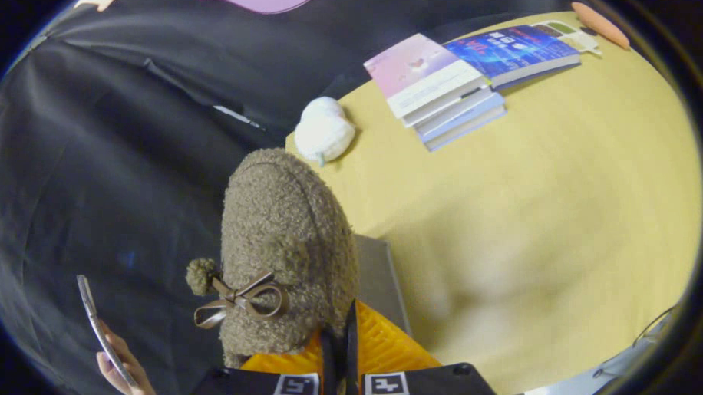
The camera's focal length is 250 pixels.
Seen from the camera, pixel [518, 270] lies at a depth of 26 centimeters.
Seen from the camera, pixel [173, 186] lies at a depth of 51 centimeters.
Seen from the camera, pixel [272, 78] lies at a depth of 67 centimeters.
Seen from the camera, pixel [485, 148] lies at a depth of 35 centimeters.
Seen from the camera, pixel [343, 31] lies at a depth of 56 centimeters.
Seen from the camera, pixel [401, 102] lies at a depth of 37 centimeters.
